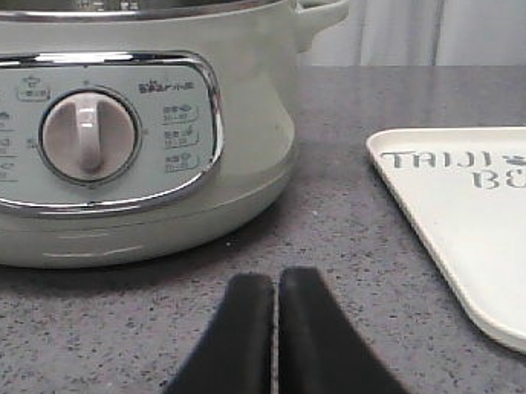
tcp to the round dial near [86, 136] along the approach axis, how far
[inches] 7.7
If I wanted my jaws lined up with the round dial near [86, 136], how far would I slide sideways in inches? left by 2.9
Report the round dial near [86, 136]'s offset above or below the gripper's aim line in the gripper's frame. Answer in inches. down by 1.9
